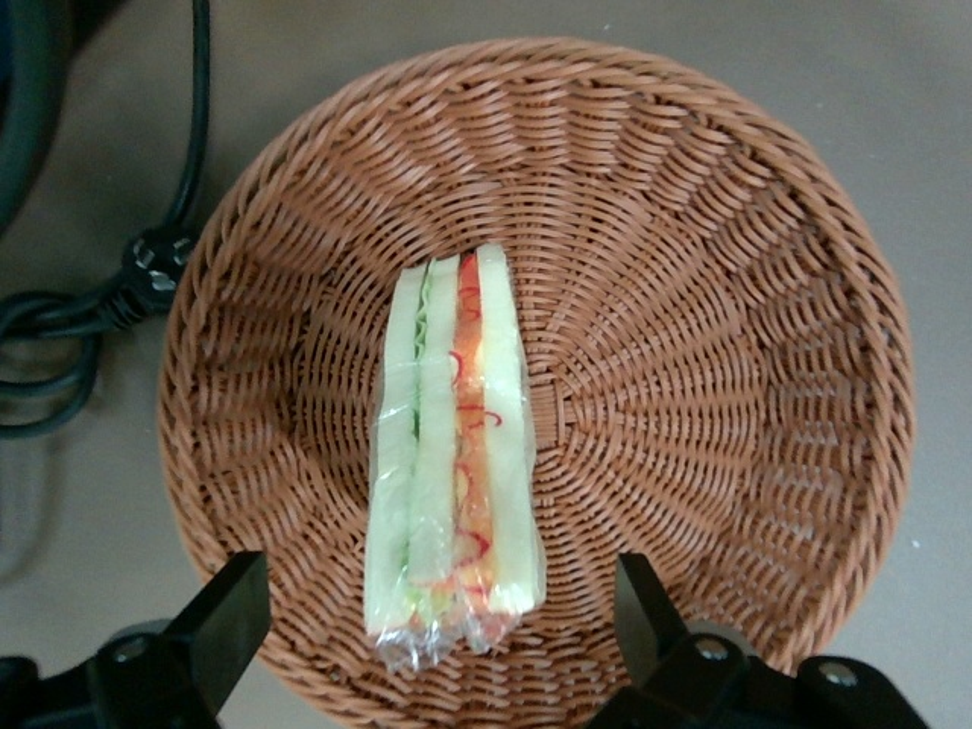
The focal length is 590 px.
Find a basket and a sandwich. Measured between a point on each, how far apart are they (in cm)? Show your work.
Basket: at (729, 304), depth ≈ 26.2 cm
Sandwich: at (453, 463), depth ≈ 18.5 cm
Difference across the image ≈ 13.2 cm
Depth difference = 26.2 - 18.5 = 7.7 cm
Straight-line distance = √(difference across the image² + depth difference²) = √(13.2² + 7.7²) = 15.3 cm
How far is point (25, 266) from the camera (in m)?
0.28
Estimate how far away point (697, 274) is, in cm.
26.1
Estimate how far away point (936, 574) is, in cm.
28.9
